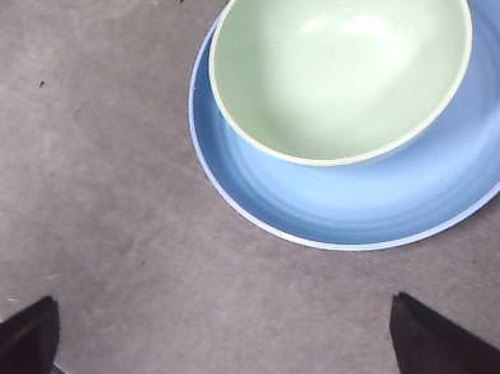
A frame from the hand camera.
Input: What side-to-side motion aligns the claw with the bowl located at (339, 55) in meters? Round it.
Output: 0.07 metres right
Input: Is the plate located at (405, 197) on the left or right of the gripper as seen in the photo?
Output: right
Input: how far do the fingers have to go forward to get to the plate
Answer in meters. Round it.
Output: 0.19 metres
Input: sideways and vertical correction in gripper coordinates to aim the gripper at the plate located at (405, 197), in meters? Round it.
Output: 0.10 metres right and 0.05 metres down
